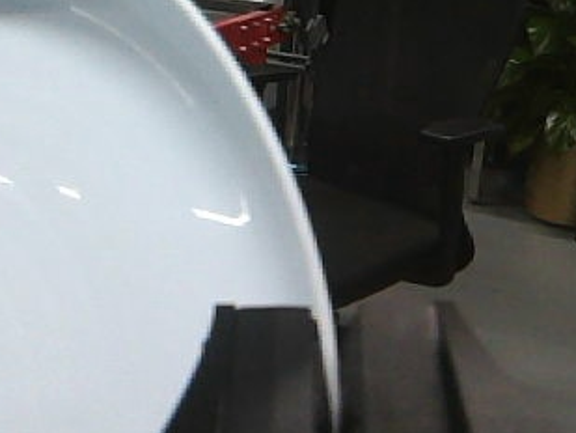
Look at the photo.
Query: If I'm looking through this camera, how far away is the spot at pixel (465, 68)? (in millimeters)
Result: About 1886 mm
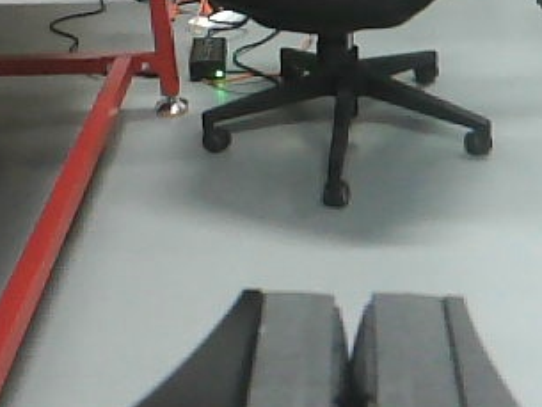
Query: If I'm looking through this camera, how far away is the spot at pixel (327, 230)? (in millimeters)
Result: About 1638 mm
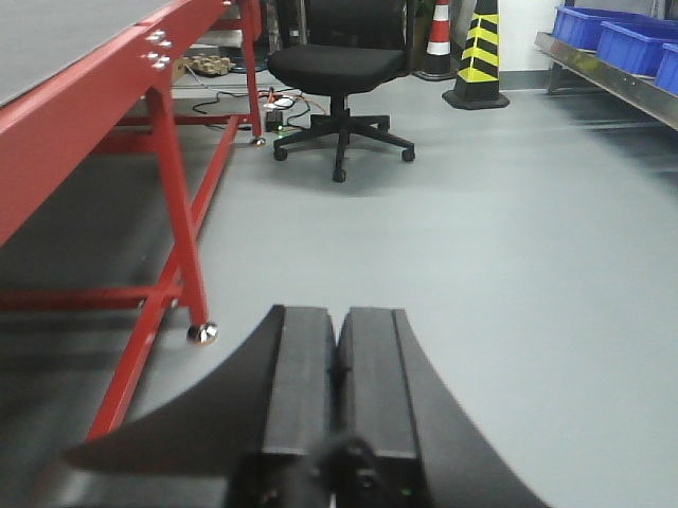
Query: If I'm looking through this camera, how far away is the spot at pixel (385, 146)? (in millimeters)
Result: About 2466 mm
